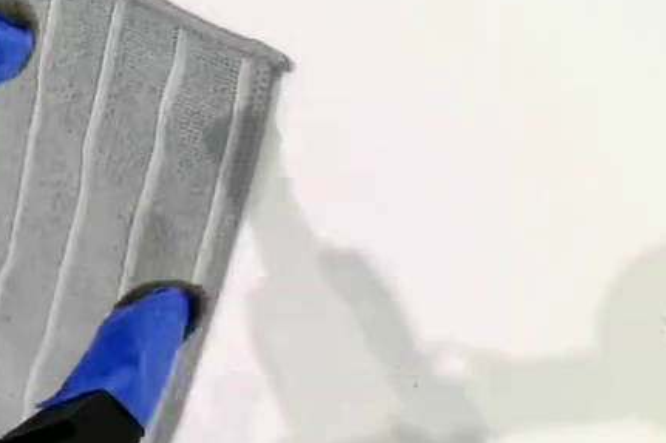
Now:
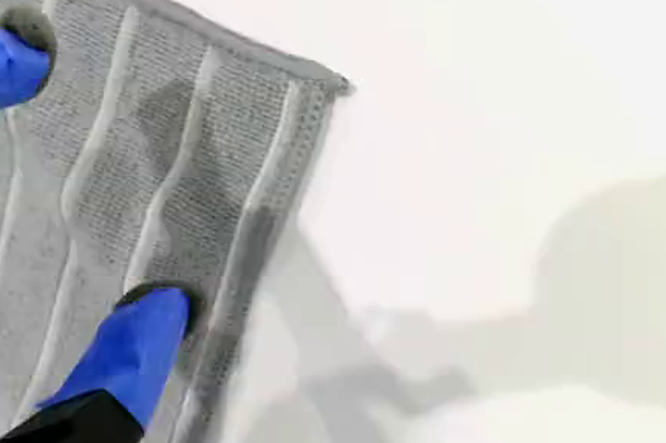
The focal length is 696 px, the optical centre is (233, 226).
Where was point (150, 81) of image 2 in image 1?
[137, 60]
